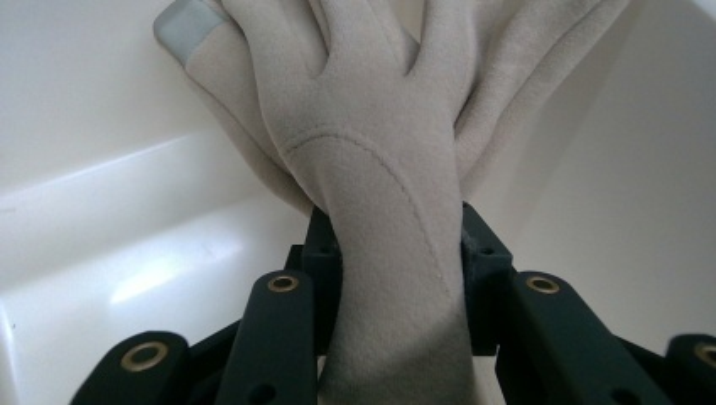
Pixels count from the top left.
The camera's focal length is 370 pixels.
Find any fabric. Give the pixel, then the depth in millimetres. (397, 253), 78 mm
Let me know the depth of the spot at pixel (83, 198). About 184 mm.
